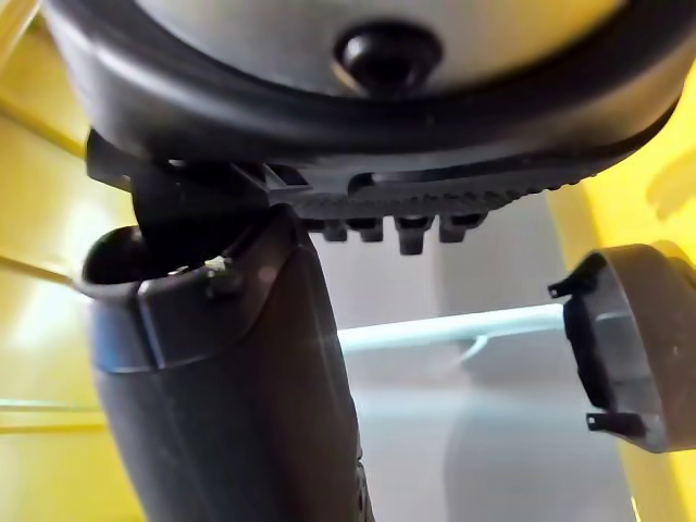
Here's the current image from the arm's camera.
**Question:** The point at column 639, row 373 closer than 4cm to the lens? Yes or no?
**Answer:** no

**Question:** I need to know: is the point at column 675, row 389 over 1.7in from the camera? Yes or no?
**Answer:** yes

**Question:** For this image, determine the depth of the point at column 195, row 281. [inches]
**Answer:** approx. 2.0in

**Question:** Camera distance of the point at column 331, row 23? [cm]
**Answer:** approx. 4.8cm

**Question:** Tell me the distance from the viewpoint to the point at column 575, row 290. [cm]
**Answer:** approx. 11.1cm

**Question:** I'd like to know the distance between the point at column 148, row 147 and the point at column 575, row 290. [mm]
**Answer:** approx. 127mm

